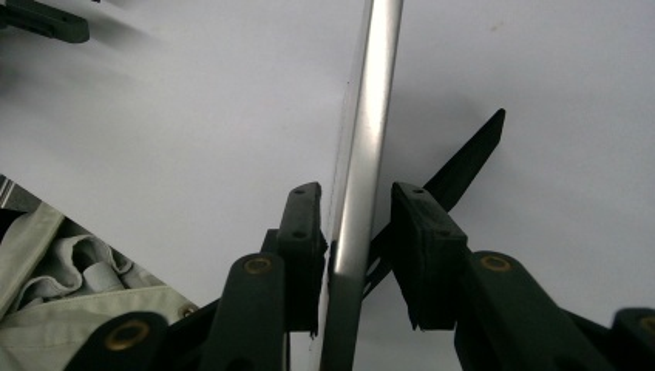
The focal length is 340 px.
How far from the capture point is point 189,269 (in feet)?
0.791

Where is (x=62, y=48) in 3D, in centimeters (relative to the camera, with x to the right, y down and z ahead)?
(-22.2, -11.5, 28.0)

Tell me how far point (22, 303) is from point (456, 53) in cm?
40.2

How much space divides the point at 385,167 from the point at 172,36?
193 mm

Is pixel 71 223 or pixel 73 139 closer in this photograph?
pixel 73 139

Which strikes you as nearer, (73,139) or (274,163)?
(274,163)

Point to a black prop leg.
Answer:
(465,155)

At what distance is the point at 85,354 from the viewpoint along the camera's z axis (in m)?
0.051

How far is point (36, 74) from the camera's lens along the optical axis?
0.933 ft

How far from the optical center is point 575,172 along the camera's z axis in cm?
19.1

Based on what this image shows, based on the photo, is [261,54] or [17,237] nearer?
[261,54]

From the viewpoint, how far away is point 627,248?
0.183 m

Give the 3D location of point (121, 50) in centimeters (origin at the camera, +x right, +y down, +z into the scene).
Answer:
(-16.5, -10.8, 26.8)

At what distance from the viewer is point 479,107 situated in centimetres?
20.5

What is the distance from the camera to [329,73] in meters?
0.228

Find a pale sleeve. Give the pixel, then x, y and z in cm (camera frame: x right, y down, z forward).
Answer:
(54, 285), at (-24.2, 8.9, 29.6)

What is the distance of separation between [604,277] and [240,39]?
275 millimetres

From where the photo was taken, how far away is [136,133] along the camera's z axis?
0.850 feet

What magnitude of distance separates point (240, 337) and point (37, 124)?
0.334m
